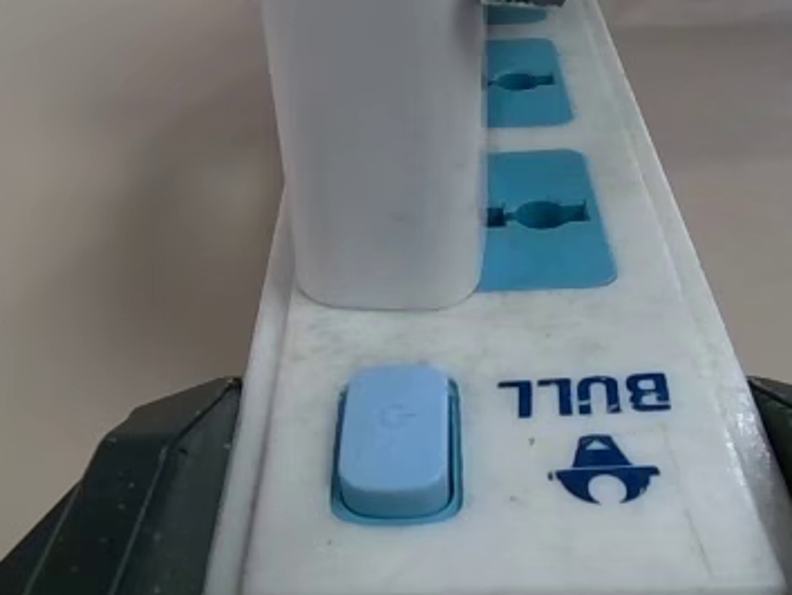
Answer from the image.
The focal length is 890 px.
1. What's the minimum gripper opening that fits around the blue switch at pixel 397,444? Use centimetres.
1.2 centimetres
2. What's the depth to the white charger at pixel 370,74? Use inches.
3.4 inches
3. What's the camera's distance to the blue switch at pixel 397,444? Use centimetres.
8.9 centimetres
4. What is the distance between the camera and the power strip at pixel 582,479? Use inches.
3.5 inches
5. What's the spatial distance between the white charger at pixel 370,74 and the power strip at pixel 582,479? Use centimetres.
4.5 centimetres
